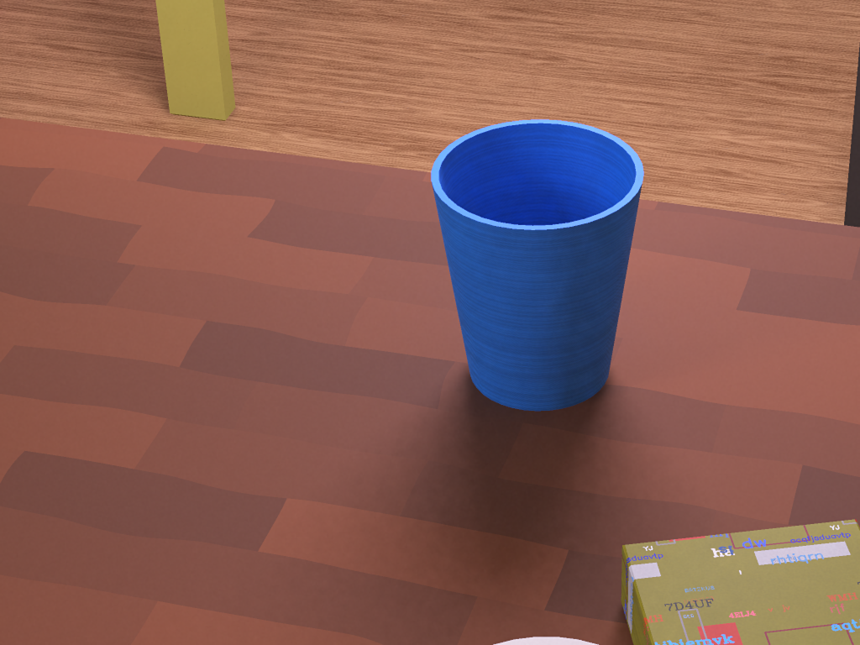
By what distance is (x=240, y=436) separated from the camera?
2.833 ft

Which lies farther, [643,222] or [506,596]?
[643,222]

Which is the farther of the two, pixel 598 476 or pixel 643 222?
pixel 643 222

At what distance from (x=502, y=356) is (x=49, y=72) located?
2.35 metres

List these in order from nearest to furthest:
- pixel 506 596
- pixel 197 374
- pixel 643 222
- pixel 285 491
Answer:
pixel 506 596
pixel 285 491
pixel 197 374
pixel 643 222

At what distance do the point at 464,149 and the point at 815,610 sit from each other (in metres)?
0.25

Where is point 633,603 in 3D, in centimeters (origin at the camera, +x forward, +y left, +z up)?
(74.5, -7.2, -9.9)

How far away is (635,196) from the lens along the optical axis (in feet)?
2.70

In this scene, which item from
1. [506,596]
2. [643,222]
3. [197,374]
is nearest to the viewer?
[506,596]

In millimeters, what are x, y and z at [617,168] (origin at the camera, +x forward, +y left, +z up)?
(857, -76, 62)

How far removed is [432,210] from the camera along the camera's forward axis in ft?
3.28

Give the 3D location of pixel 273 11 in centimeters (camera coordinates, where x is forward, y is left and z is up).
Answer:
(323.5, 23.9, 47.5)

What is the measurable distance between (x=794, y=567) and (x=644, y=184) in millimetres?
2063

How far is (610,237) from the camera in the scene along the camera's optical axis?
2.691 ft

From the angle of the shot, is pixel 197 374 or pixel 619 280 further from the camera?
pixel 197 374

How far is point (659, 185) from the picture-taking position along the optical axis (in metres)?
2.78

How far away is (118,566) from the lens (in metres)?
0.80

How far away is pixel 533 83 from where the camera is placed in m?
3.02

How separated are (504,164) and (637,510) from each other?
0.519ft

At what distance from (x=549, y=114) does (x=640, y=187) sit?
6.991ft

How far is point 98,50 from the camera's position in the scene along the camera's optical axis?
10.340 feet

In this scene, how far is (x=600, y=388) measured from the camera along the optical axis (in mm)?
879

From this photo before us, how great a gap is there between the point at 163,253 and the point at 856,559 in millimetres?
377
